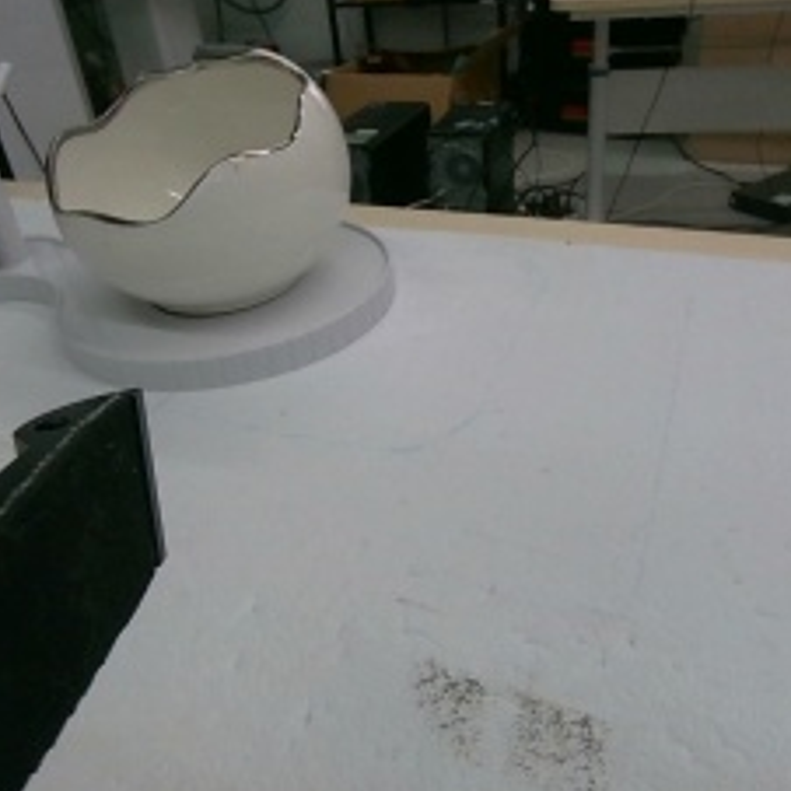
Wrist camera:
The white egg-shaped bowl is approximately 12.3 cm in width.
